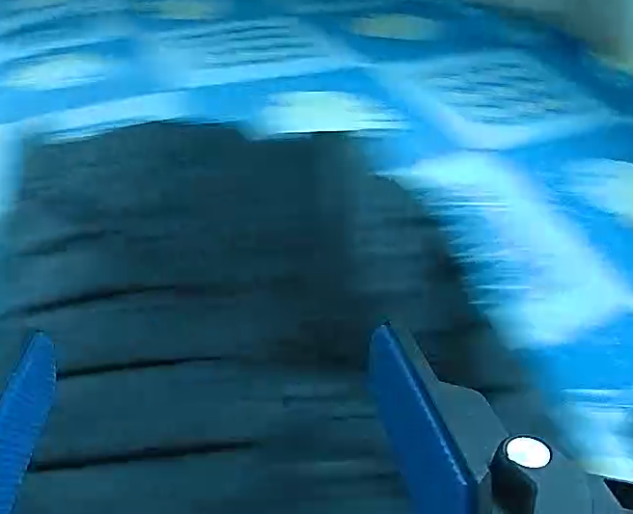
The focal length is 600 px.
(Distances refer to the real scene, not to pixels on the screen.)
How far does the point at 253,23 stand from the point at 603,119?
51.4 centimetres

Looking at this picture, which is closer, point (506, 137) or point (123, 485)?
point (123, 485)

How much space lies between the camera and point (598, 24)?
2.532 ft

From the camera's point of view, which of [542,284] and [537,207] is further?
[537,207]

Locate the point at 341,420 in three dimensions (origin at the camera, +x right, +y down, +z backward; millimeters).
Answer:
(14, 83, -290)

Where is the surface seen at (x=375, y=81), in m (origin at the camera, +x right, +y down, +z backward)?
(0.075, -0.207, -0.681)

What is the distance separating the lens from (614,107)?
651 mm

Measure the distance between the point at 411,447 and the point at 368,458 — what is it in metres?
0.188

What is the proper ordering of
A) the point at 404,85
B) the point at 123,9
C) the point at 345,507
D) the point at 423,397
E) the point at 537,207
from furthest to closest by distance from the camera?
1. the point at 123,9
2. the point at 404,85
3. the point at 537,207
4. the point at 345,507
5. the point at 423,397

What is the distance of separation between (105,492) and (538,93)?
0.642m

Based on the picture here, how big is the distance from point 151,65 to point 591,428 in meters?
0.630

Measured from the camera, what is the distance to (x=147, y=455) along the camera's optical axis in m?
0.267

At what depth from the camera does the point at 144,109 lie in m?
0.604

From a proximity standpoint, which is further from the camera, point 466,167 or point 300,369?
point 466,167

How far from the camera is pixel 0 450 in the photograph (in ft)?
0.261

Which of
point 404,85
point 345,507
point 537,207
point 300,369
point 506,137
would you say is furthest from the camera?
point 404,85

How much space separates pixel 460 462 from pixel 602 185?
1.730 feet

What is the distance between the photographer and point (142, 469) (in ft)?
0.852

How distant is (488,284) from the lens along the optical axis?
42.8cm

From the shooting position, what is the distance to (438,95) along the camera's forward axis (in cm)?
65.9

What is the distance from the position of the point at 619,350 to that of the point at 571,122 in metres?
0.333

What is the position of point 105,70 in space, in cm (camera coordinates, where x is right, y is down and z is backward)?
(-26.2, -23.3, -68.0)

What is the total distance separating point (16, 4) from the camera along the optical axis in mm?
934
